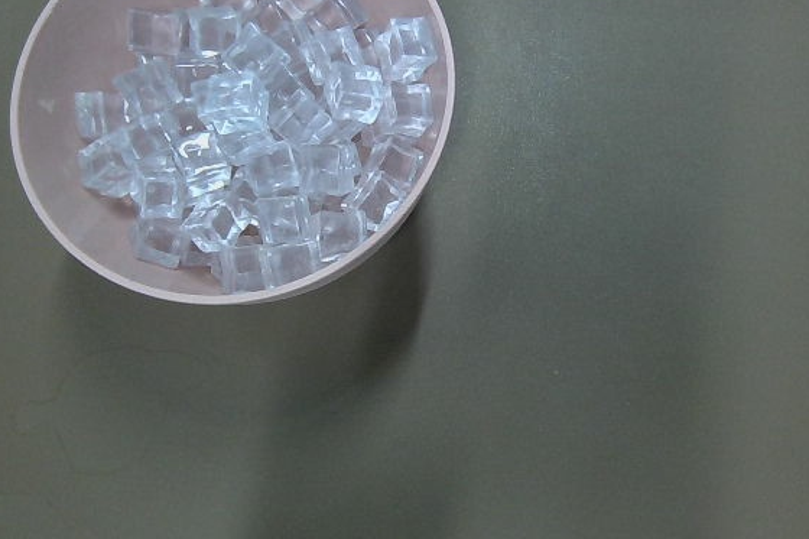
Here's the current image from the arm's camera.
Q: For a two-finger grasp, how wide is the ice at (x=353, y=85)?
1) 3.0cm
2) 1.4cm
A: 1
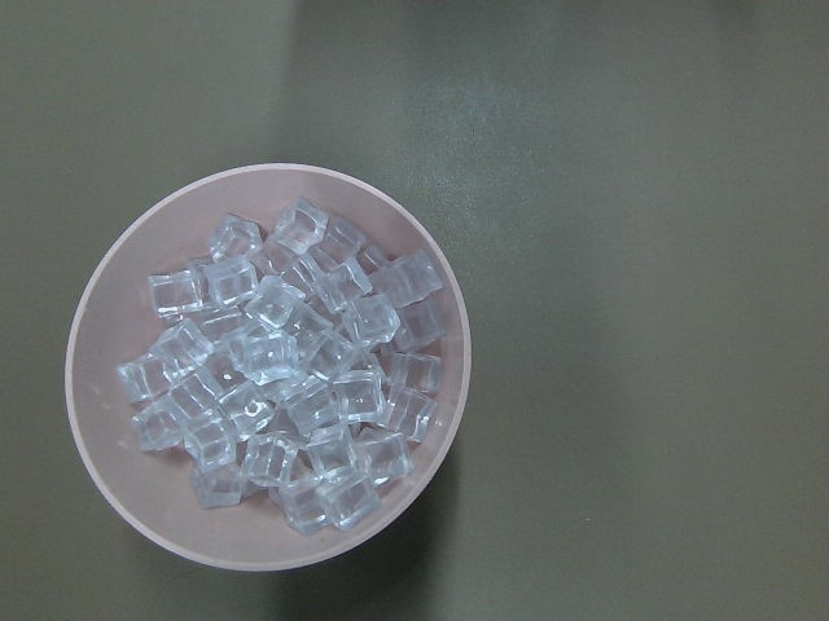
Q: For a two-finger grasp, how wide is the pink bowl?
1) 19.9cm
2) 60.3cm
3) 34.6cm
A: 1
